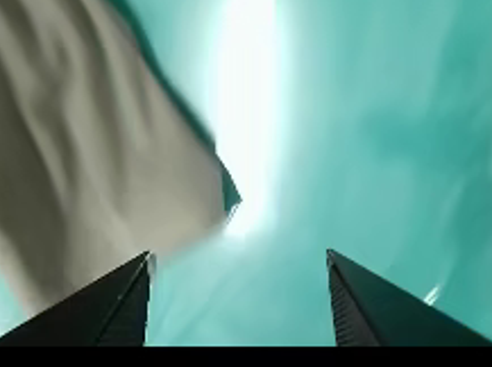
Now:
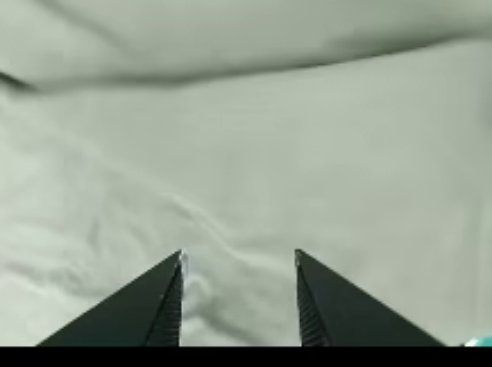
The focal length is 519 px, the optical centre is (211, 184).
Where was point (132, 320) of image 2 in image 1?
on the gripper
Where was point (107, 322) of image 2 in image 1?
on the gripper
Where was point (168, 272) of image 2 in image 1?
on the gripper
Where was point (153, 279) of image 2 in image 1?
on the gripper
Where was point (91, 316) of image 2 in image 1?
on the gripper
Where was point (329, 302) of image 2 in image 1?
on the gripper
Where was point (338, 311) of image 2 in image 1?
on the gripper
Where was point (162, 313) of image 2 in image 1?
on the gripper
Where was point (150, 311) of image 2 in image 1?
on the gripper
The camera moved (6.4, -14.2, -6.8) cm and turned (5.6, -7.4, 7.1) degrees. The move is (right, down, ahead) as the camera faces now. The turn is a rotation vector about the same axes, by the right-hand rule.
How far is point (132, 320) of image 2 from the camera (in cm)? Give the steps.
Same point in image 1: it moves with the camera, so can't triangulate
Depth by eye ~ 11.7 cm
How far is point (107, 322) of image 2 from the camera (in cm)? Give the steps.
Same point in image 1: it moves with the camera, so can't triangulate
Depth by eye ~ 11.5 cm
